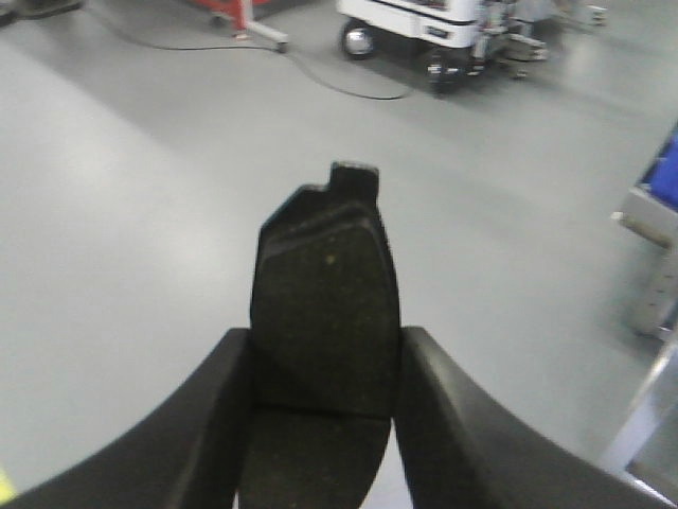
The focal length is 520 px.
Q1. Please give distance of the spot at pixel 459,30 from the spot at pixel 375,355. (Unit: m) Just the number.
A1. 2.31

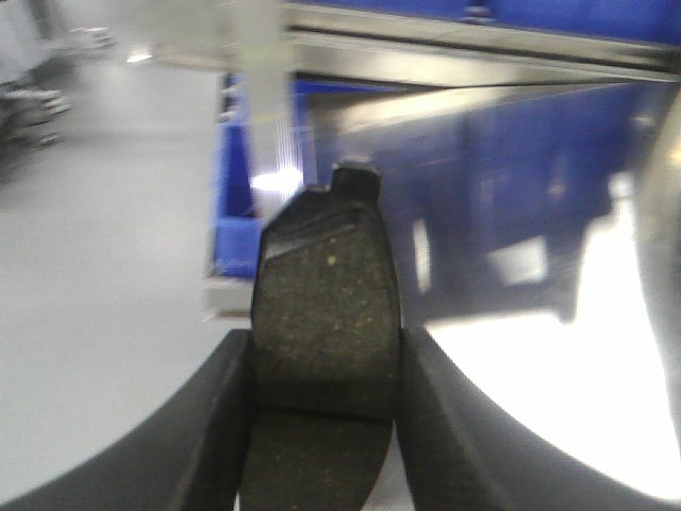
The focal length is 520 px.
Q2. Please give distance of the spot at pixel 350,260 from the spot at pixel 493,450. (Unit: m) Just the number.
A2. 0.05

